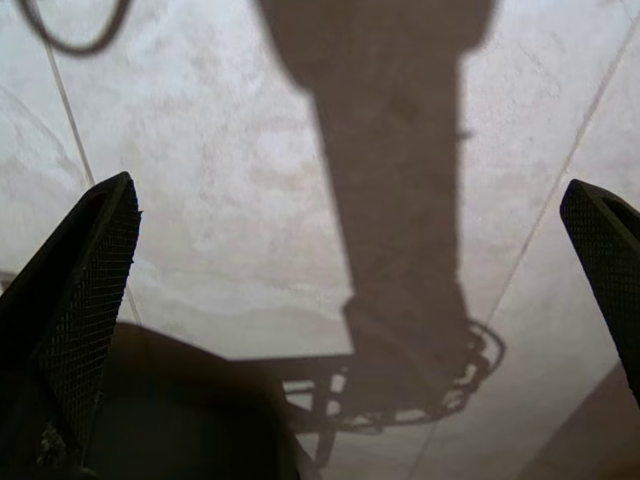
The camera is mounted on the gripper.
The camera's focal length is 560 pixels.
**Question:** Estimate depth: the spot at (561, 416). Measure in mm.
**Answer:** 697 mm

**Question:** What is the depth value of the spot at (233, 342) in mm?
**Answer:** 497 mm

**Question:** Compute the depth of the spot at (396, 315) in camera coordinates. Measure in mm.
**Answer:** 489 mm

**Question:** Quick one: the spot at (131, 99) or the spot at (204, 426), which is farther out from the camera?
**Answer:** The spot at (204, 426)

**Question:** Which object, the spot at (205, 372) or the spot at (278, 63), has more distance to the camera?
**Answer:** The spot at (205, 372)

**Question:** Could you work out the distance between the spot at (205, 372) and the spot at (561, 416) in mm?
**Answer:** 447 mm

